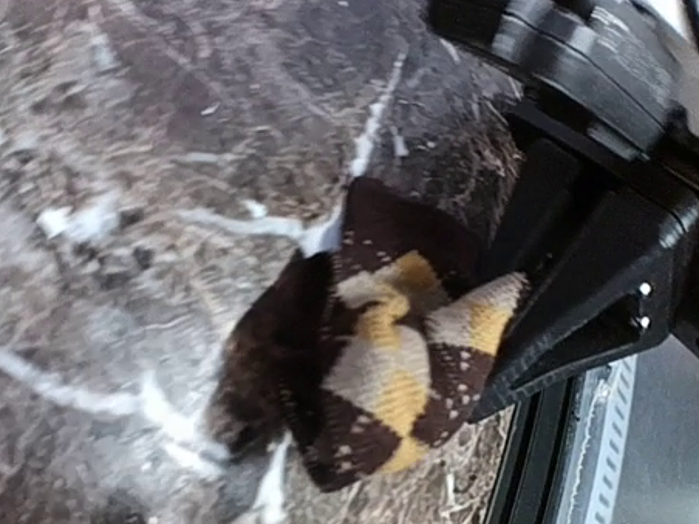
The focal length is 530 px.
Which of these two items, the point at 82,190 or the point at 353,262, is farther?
the point at 353,262

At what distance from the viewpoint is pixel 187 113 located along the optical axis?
133 millimetres

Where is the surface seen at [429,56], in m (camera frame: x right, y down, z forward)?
(0.035, -0.090, 0.219)

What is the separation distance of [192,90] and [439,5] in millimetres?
77

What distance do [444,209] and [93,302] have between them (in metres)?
0.134

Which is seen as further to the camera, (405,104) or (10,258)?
(405,104)

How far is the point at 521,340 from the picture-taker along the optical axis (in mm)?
136

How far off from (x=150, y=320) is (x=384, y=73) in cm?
13.0

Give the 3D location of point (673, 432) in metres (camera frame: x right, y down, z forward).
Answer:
(0.266, 0.133, 0.363)

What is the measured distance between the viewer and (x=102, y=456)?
0.329 ft

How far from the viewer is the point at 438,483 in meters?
0.168

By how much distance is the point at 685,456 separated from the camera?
38.6 cm

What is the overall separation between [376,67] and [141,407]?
145 mm

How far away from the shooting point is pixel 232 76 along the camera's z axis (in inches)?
5.75

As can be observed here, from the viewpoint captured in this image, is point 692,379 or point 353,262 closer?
point 353,262

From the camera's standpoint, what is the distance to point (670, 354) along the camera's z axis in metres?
0.380

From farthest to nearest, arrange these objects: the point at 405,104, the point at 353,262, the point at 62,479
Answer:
the point at 405,104 → the point at 353,262 → the point at 62,479

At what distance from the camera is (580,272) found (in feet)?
0.419

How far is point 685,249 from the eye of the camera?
12.2 cm

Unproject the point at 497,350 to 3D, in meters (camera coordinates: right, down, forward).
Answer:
(0.040, 0.023, 0.138)

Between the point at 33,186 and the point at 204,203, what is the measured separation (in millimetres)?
44

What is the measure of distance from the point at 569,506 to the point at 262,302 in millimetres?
187

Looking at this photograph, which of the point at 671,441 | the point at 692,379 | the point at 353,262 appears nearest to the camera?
the point at 353,262
